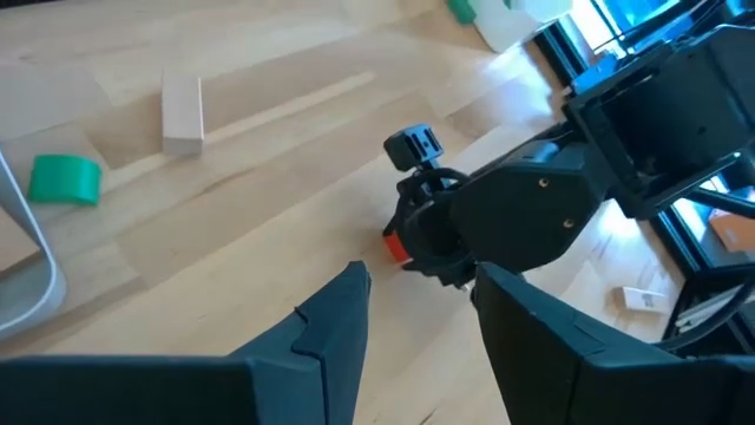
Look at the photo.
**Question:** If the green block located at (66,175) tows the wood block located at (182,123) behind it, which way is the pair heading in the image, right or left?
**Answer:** Left.

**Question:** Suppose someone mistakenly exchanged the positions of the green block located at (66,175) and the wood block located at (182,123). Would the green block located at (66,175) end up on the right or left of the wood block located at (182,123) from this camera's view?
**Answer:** Right.

